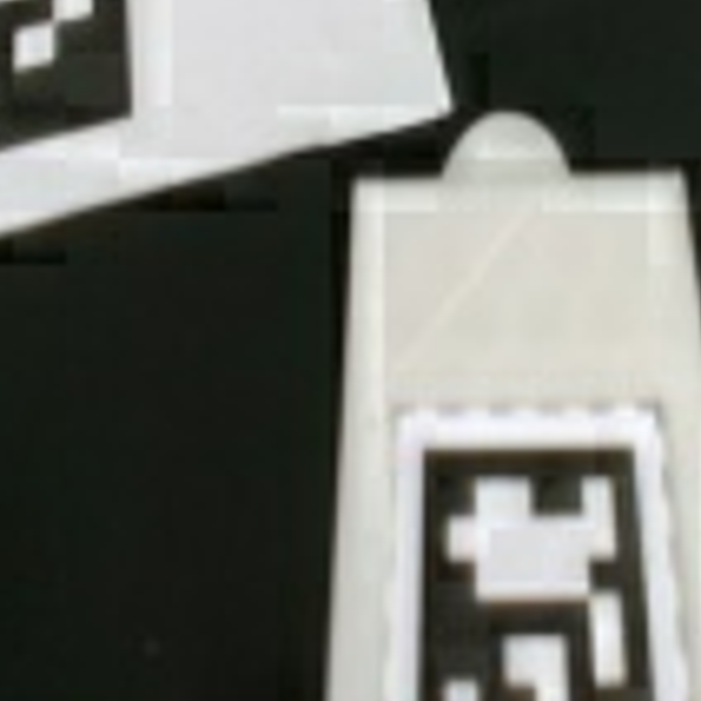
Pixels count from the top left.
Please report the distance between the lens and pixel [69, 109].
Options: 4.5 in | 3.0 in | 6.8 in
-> 6.8 in
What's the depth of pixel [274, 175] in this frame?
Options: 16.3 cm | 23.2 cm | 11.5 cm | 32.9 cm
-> 16.3 cm
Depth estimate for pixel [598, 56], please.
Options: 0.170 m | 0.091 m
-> 0.170 m
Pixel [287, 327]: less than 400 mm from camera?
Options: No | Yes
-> Yes
